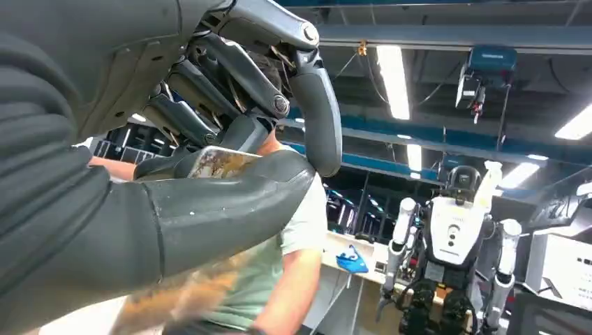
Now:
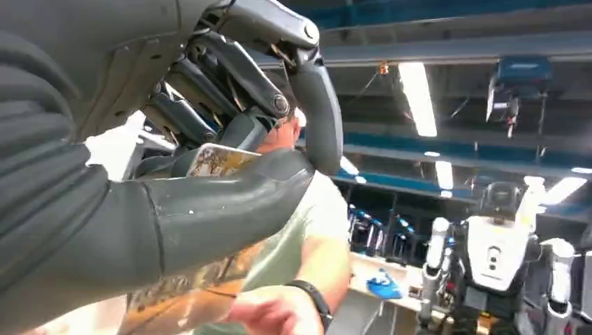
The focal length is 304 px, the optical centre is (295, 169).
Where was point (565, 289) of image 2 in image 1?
[510, 263]
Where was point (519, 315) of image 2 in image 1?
[470, 286]
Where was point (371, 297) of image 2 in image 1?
[340, 271]
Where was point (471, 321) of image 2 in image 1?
[429, 292]
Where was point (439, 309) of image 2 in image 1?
[401, 282]
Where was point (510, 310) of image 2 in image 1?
[463, 282]
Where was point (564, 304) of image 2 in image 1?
[508, 276]
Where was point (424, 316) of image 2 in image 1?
[387, 288]
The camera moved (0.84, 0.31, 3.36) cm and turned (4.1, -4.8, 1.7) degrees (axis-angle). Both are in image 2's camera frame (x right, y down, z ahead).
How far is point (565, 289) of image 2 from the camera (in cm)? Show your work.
In image 1: (510, 263)
Lens distortion: small
Corrected for the turn = (510, 263) rotated by (-4.1, 4.8, -1.7) degrees = (560, 287)
Shift in x = 560 - 565 = -5 px, too small to triangulate
Depth by eye: about 159.1 cm
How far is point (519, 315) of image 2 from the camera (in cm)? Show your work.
In image 1: (470, 286)
Lens distortion: small
Corrected for the turn = (470, 286) rotated by (-4.1, 4.8, -1.7) degrees = (516, 313)
Shift in x = 516 - 519 = -3 px, too small to triangulate
Depth by eye: about 169.1 cm
